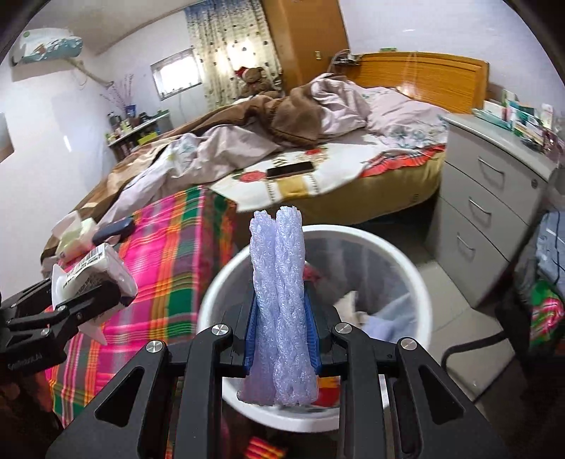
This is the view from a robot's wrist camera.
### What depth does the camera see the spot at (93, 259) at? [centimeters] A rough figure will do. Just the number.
11

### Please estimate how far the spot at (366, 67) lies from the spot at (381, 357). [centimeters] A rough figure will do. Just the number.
181

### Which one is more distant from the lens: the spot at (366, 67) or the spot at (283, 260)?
spot at (366, 67)

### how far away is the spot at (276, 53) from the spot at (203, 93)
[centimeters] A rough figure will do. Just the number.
98

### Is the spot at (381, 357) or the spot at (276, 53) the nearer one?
spot at (381, 357)

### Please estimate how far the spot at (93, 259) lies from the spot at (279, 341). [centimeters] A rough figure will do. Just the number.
13

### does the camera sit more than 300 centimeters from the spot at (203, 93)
nope

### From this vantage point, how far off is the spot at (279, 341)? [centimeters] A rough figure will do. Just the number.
8

